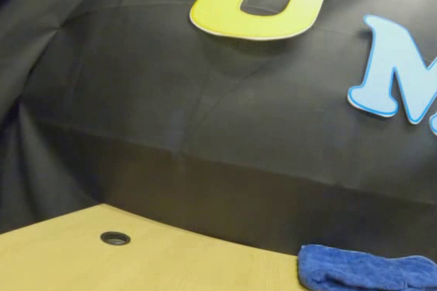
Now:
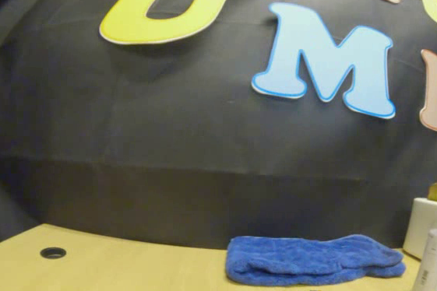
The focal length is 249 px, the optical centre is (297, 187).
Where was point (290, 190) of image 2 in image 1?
[368, 205]
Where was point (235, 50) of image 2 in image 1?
[329, 59]
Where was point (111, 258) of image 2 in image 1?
[177, 250]
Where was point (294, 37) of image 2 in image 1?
[388, 54]
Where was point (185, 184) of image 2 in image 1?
[267, 187]
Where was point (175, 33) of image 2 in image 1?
[273, 32]
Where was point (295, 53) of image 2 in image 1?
[389, 70]
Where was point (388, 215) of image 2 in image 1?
out of view
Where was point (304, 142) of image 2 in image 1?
[389, 160]
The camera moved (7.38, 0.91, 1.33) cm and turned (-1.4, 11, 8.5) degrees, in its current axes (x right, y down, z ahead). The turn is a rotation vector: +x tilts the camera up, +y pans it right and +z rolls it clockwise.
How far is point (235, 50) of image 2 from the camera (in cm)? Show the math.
Match in image 1: (329, 59)
Lens distortion: too large to triangulate
Estimated depth ≈ 47.5 cm
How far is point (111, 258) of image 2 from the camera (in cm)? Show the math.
Match in image 1: (177, 250)
Lens distortion: too large to triangulate
Estimated depth ≈ 35.2 cm
